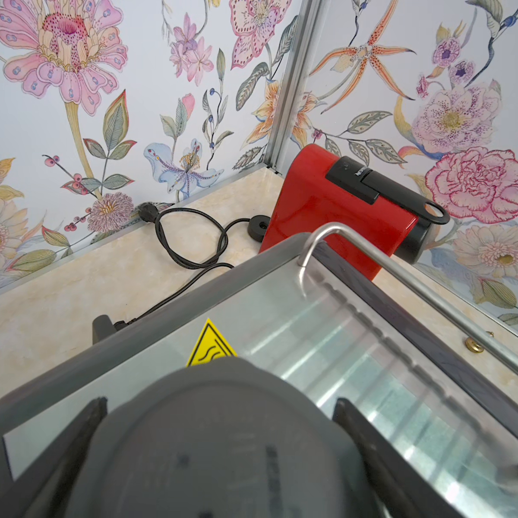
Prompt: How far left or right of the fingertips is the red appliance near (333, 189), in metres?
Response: 0.155 metres to the right.

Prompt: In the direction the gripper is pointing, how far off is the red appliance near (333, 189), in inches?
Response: 13.1 inches.

